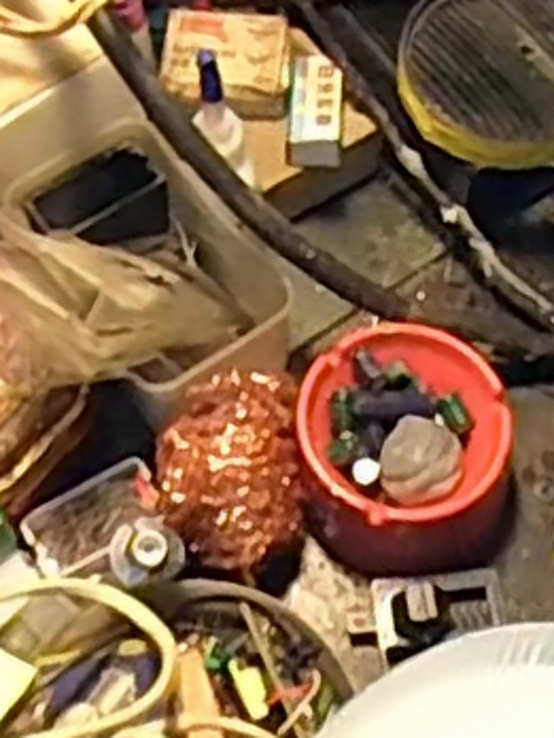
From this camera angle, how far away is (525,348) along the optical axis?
0.504 metres

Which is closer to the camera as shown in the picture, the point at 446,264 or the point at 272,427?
the point at 272,427

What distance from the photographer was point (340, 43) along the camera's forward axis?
0.538 m

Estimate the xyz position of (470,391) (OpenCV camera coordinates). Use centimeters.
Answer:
(7.4, 0.8, 47.8)

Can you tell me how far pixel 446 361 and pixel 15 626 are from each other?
0.622ft

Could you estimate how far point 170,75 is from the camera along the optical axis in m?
0.522

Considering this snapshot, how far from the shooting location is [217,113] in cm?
46.7

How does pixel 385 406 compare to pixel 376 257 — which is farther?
pixel 376 257

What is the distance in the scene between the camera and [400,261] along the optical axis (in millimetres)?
542

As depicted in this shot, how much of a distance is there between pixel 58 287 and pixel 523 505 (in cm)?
20.2

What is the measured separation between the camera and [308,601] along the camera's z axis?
1.587ft

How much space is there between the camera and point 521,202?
0.554 metres

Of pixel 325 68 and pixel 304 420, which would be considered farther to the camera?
pixel 325 68

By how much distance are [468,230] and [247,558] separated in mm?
167

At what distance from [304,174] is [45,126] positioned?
4.45 inches

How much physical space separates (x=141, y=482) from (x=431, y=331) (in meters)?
0.128

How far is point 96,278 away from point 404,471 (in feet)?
0.435

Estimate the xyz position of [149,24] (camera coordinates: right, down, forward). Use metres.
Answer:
(-0.055, -0.150, 0.520)

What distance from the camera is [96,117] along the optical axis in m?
0.491

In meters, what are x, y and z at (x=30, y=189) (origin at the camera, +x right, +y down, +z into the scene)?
(-0.101, -0.073, 0.494)

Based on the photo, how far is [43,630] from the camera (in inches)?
18.01
